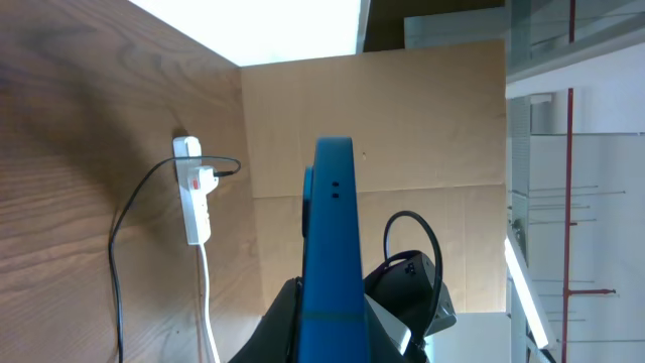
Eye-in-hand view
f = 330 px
1. Distance from camera to the point at (293, 140): does it exceed 600 mm?
yes
2. What distance separates the point at (229, 53) from the point at (578, 327)?
3714 mm
3. is the point at (206, 101) further away than 1000 mm from cam
no
4. Camera distance of the point at (229, 53)?
854 mm
